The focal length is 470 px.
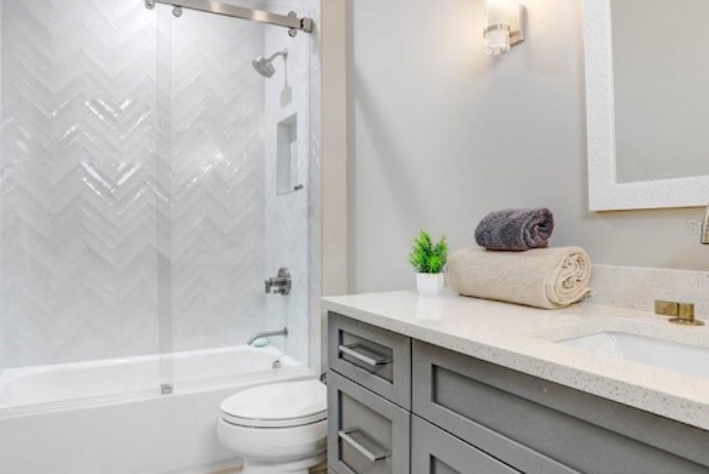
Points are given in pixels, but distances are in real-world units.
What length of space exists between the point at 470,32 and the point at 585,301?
97 centimetres

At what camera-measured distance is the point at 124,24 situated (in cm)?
259

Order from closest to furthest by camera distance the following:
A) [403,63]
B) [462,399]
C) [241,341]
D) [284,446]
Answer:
[462,399] < [284,446] < [403,63] < [241,341]

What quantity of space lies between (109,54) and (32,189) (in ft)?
2.87

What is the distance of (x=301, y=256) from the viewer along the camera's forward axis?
2585mm

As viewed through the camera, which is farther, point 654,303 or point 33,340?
point 33,340

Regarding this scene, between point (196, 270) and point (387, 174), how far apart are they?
4.53 ft

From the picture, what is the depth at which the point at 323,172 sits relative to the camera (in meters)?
2.34

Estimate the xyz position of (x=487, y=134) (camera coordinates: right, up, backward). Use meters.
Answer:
(0.43, 0.34, -1.60)

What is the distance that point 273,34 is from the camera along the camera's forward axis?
8.79 ft

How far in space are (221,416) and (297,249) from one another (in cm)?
109

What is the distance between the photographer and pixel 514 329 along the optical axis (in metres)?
1.01

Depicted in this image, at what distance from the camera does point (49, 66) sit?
96.6 inches

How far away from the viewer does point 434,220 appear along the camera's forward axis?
5.99 ft

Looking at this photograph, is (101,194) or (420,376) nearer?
(420,376)

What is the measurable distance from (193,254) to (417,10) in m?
1.82

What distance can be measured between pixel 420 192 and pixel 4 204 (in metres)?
2.14

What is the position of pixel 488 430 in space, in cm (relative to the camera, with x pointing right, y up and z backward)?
(24, -35, -89)

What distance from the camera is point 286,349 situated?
2689 millimetres

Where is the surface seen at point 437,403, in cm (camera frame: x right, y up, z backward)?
(17, -35, -102)

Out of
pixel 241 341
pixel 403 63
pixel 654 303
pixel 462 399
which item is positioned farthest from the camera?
pixel 241 341

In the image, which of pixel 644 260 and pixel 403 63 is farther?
pixel 403 63

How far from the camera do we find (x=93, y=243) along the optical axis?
8.46ft
